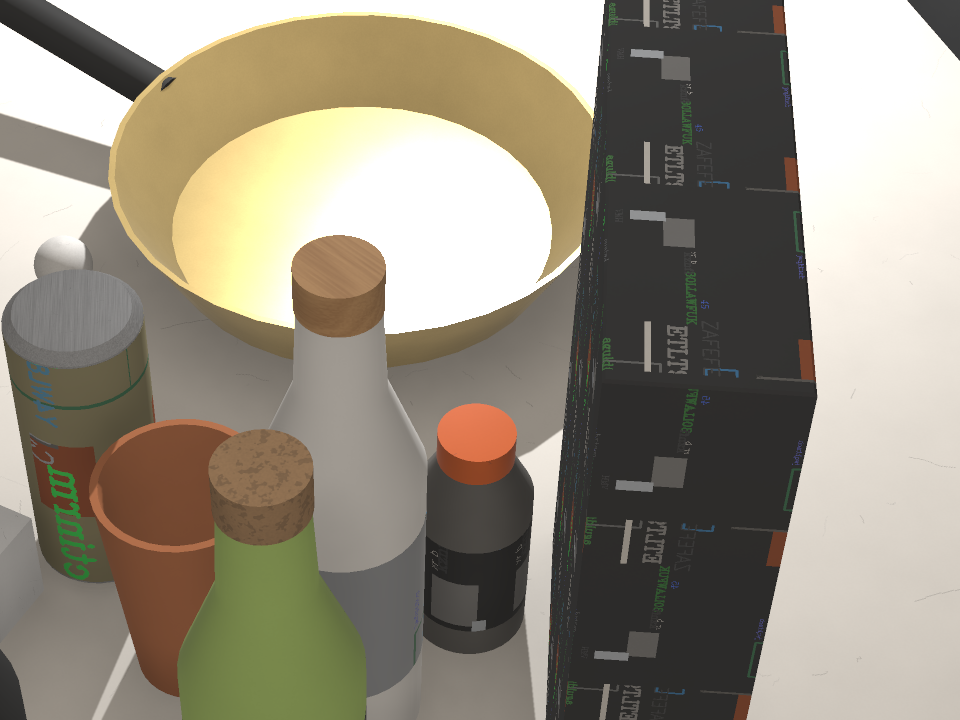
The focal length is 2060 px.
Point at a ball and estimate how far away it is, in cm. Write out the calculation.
Location: (62, 256)
Edges: (34, 258), (89, 251)
Span in pixels = sqrt((89 - 34)^2 + (258 - 251)^2) = 55 px
True span: about 2.5 cm
Distance from the camera = focal length * true span / span in pixels = 2060 * 2.5 / 55 = 93.6 cm
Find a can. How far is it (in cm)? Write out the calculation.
Location: (74, 401)
Edges: (20, 434), (154, 417)
Span in pixels = sqrt((154 - 20)^2 + (434 - 417)^2) = 135 px
True span: about 5.2 cm
Distance from the camera = focal length * true span / span in pixels = 2060 * 5.2 / 135 = 79.3 cm
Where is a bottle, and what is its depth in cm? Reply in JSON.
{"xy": [476, 532], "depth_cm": 78.0}
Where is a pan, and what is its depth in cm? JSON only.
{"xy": [343, 158], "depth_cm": 104.5}
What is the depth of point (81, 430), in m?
0.781
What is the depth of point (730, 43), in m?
0.629
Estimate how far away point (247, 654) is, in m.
0.622
